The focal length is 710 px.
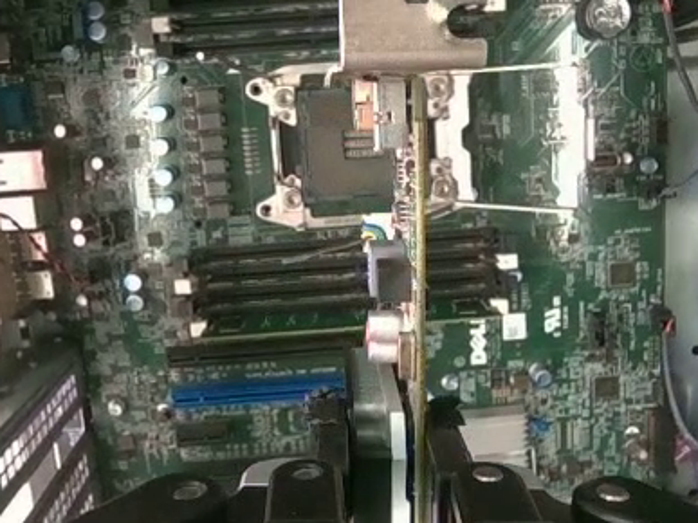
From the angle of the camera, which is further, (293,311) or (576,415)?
(576,415)

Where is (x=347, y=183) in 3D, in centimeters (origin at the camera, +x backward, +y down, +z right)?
(-32.9, -3.7, -0.1)

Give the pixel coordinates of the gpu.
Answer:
[421,238]

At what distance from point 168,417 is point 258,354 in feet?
0.18

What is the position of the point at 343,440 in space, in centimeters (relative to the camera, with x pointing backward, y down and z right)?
(-12.8, 3.1, -0.1)

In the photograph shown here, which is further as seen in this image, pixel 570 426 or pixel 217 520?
pixel 570 426

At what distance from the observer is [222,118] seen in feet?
1.04

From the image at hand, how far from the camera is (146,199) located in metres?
0.33

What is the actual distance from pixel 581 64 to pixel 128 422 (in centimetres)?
27.8

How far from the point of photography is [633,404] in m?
0.36

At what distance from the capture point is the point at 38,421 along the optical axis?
0.962 feet

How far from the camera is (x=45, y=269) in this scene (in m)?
0.32

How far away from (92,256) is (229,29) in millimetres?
124

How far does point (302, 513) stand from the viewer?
3.78 inches

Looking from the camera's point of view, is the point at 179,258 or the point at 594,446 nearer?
the point at 179,258

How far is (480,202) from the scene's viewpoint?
1.086 feet

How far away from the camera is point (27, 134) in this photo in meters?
0.32

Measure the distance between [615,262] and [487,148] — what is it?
0.09 metres
